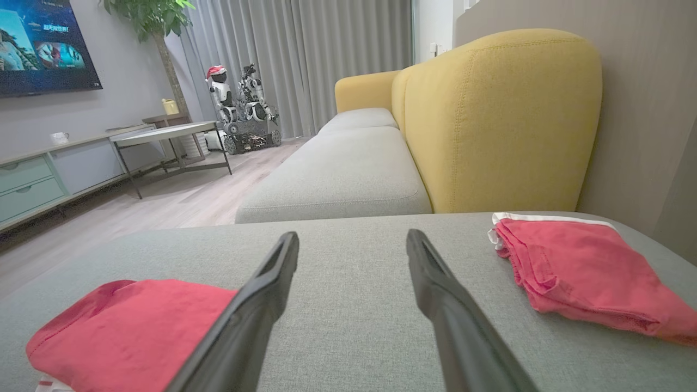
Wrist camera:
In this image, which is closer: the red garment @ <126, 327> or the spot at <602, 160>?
The red garment @ <126, 327>.
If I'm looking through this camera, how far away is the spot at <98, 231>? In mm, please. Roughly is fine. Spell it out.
One thousand six hundred sixteen millimetres.
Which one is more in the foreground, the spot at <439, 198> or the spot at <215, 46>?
The spot at <439, 198>.
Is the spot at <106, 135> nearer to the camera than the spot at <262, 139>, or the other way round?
The spot at <106, 135>.
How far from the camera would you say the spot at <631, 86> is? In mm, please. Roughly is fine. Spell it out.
Four hundred fifty-nine millimetres.
